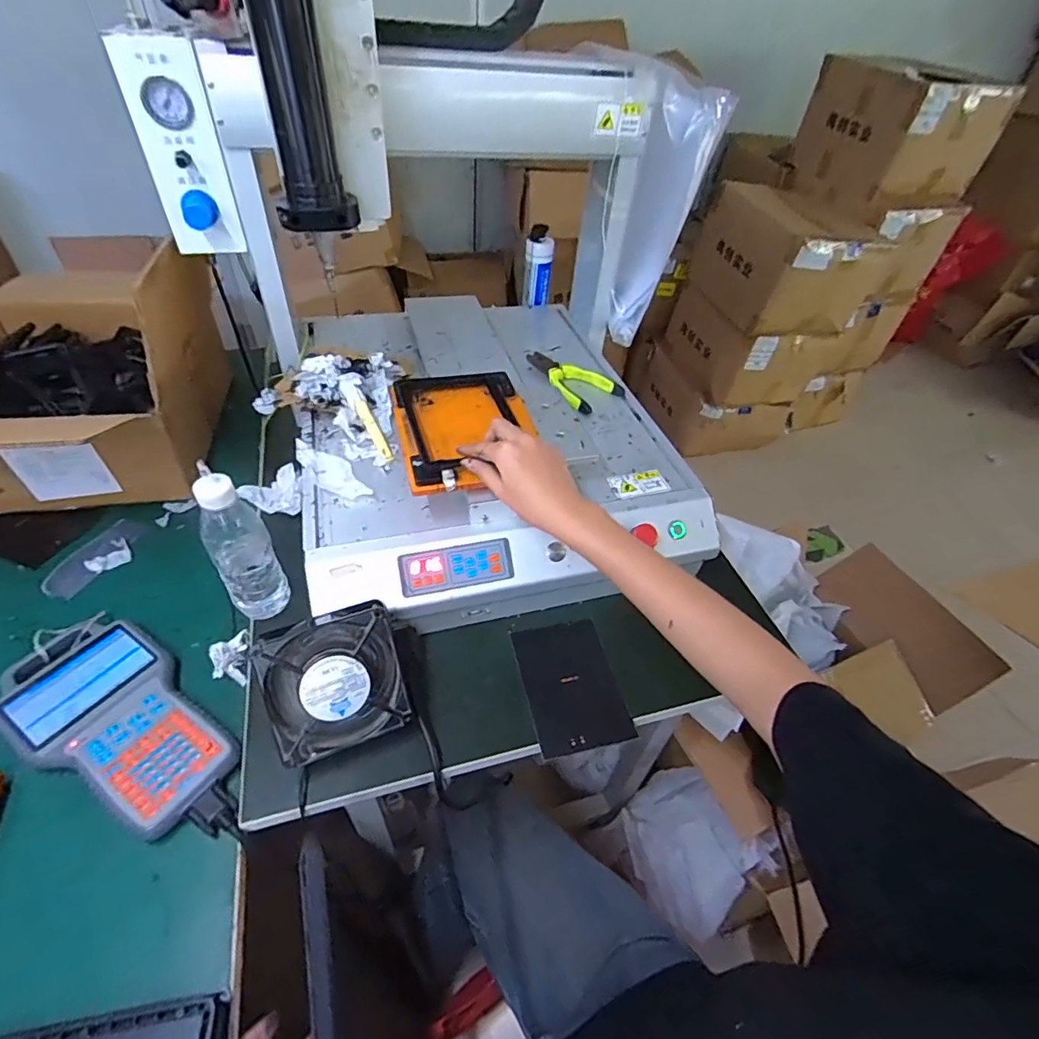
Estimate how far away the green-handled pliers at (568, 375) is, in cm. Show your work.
Edges: (526, 359), (625, 395)
Real size across the view ≈ 15.5 cm
Apparent size = √((625 − 526)² + (395 − 359)²) = 105 px
Focal length ≈ 530 px
Depth = focal length × real size ÷ apparent size = 530 × 15.5 ÷ 105 = 78.2 cm
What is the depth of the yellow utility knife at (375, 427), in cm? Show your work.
Edges: (357, 399), (390, 463)
Real size across the view ≈ 8.8 cm
Apparent size = √((390 − 357)² + (463 − 399)²) = 72 px
Depth = focal length × real size ÷ apparent size = 530 × 8.8 ÷ 72 = 64.8 cm
